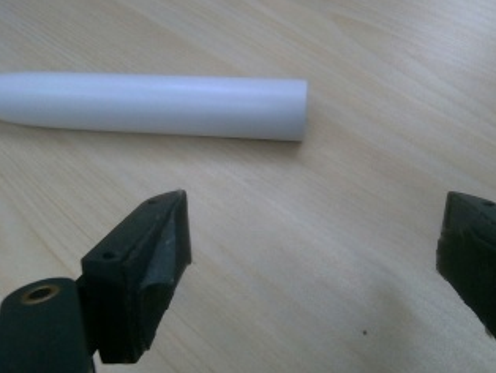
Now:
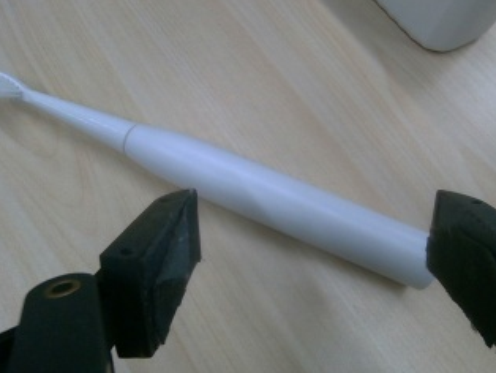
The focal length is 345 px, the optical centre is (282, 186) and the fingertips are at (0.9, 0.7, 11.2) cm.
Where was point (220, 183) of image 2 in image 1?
[71, 104]
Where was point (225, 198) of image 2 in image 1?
[86, 120]
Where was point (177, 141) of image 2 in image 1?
[18, 80]
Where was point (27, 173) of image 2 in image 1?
out of view
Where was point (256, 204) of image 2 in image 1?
[115, 114]
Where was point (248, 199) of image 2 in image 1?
[106, 111]
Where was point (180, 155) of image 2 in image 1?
[23, 91]
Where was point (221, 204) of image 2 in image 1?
[87, 128]
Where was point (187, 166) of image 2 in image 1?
[36, 101]
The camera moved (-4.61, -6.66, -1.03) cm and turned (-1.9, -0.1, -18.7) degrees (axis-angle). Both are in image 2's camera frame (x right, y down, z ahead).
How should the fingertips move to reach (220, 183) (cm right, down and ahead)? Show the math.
Match in image 1: (71, 104)
Lens distortion: small
Corrected for the turn = (71, 104) rotated by (1.9, 0.1, 18.7) degrees = (109, 28)
Shift in y = 28 - 183 = -155 px
Pixels from centre = 28 - 186 = -158 px
Depth = (focal length * move down - pixels from centre * move ahead) / shift = (345 * (-6.66) - (-158) * (-1.03)) / (-155) = (-2297.7 - 162.74) / (-155) = -2460.44 / (-155) = 15.9 cm
Right of the camera = (x - centre x) * depth / focal length = (220 - 282) * 15.9 / 345 = -2.9 cm
Down from the camera = (y - centre y) * depth / focal length = (183 - 186) * 15.9 / 345 = -0.1 cm
From the fingertips = (right, down, depth) - fingertips = (-2.9, -0.1, 15.9) - (0.9, 0.7, 11.2) = (-3.8, -0.8, 4.7) cm
Would closing now pinch that exact spot? no
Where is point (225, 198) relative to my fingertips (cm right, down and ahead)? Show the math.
Match in image 1: (86, 120)
Lens distortion: small
Corrected for the turn = (86, 120) rotated by (1.9, 0.1, 18.7) degrees = (118, 48)
Shift in y = 48 - 198 = -150 px
Pixels from centre = 48 - 186 = -138 px
Depth = (focal length * move down - pixels from centre * move ahead) / shift = (345 * (-6.66) - (-138) * (-1.03)) / (-150) = (-2297.7 - 142.14) / (-150) = -2439.84 / (-150) = 16.3 cm
Right of the camera = (x - centre x) * depth / focal length = (225 - 282) * 16.3 / 345 = -2.7 cm
Down from the camera = (y - centre y) * depth / focal length = (198 - 186) * 16.3 / 345 = 0.6 cm
From the fingertips = (right, down, depth) - fingertips = (-2.7, 0.6, 16.3) - (0.9, 0.7, 11.2) = (-3.6, -0.1, 5.1) cm
Would closing now pinch that exact spot? no
